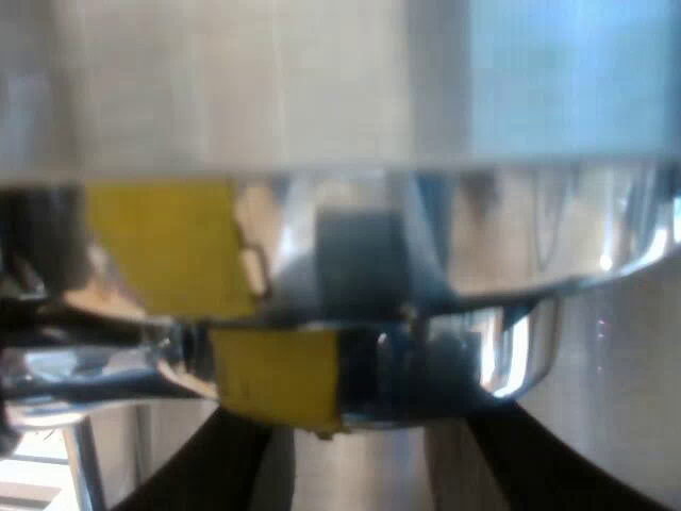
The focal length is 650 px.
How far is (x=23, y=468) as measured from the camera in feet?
1.102
